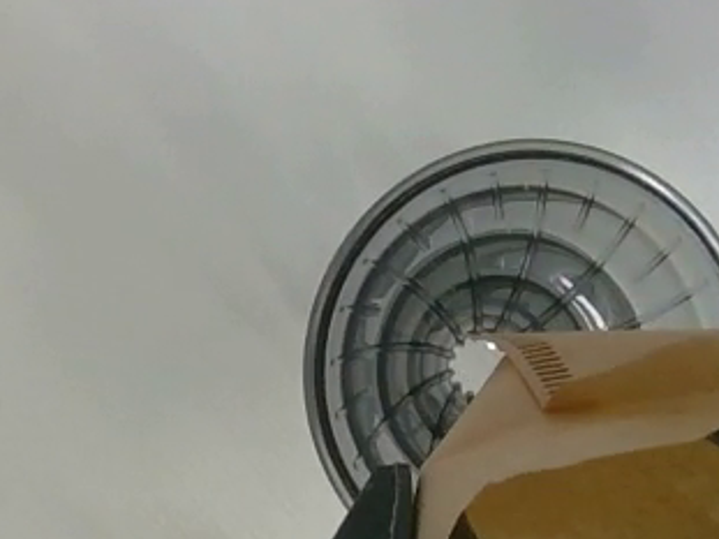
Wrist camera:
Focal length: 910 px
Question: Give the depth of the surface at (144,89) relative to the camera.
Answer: approx. 0.413m

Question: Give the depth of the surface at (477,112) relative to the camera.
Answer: approx. 0.418m

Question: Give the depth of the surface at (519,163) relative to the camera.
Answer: approx. 0.210m

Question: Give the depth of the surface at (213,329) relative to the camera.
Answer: approx. 0.407m

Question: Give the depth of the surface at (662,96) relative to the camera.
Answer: approx. 0.422m

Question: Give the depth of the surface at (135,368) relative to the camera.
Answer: approx. 0.405m

